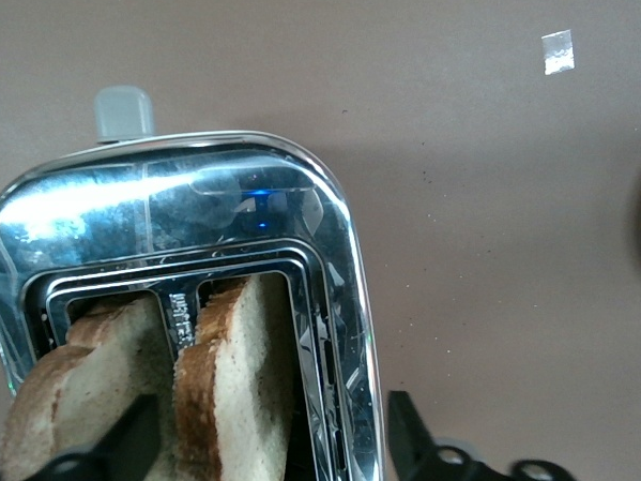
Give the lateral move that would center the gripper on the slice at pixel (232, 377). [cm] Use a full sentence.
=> The arm's lateral step to align the jaws with the slice at pixel (232, 377) is 1.5 cm left.
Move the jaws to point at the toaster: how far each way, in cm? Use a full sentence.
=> Aiming the tool tip at the toaster without moving forward requires 4.0 cm left and 7.4 cm up.
